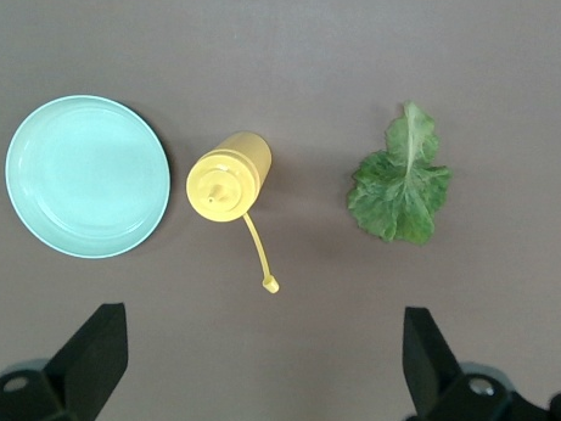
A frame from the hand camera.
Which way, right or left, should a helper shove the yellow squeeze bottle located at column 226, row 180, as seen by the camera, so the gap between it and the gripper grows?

left

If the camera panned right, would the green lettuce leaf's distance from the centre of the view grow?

no

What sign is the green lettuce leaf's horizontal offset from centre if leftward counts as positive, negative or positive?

negative

